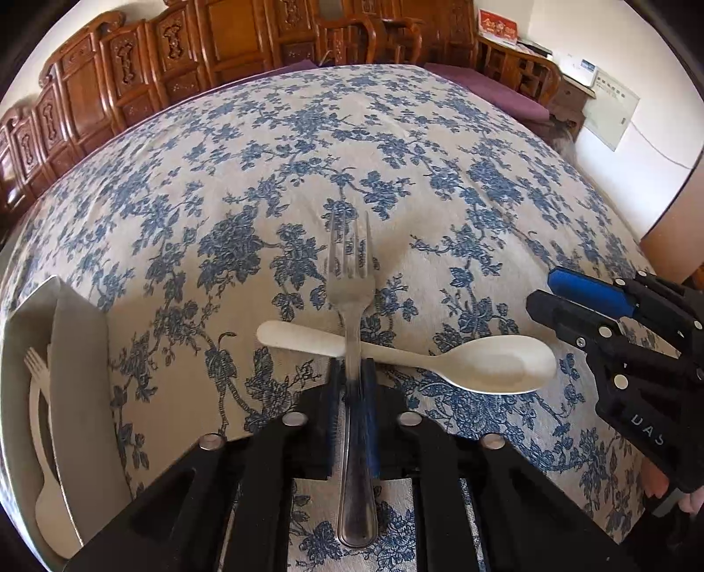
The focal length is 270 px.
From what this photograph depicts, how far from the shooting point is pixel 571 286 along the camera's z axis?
12.1 centimetres

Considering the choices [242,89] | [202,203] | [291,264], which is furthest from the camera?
[242,89]

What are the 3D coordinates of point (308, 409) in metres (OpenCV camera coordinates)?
(-0.015, 0.038, 0.088)

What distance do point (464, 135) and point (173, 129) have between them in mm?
415

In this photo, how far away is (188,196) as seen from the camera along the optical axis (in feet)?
0.649

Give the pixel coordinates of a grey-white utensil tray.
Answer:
(75, 352)

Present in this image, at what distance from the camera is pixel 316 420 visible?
0.268 ft

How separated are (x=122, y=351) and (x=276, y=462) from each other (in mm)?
151

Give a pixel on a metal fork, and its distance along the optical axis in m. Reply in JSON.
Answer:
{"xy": [352, 282], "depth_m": 0.153}

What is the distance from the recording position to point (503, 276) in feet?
0.521

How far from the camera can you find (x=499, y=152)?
0.240m

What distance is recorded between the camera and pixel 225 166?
0.712 ft

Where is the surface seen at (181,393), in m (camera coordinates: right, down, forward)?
(-0.094, 0.052, 0.122)

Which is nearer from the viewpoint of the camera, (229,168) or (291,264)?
(291,264)

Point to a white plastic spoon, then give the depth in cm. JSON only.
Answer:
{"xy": [484, 365], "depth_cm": 12.7}

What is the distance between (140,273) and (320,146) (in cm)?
19.5

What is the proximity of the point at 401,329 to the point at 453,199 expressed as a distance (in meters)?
0.121

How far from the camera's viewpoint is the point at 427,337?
14.0 centimetres

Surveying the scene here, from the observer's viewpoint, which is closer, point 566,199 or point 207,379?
point 207,379

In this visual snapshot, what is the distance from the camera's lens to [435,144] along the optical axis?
0.774 ft
